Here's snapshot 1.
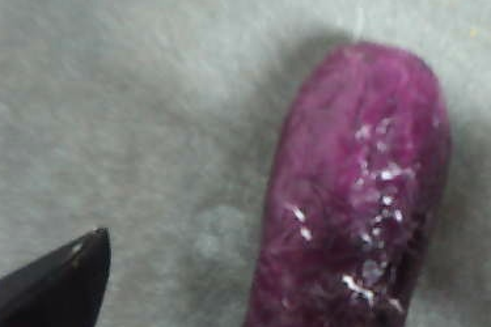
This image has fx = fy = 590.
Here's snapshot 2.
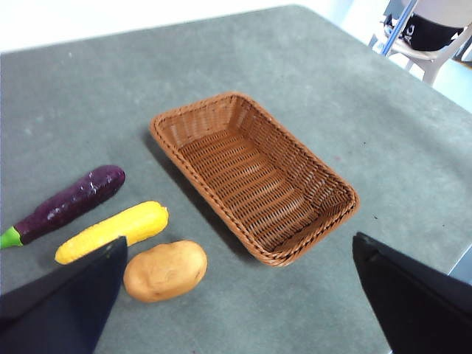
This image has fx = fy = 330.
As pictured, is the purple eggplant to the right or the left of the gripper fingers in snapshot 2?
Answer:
Left
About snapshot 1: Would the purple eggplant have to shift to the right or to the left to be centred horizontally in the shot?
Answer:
Left
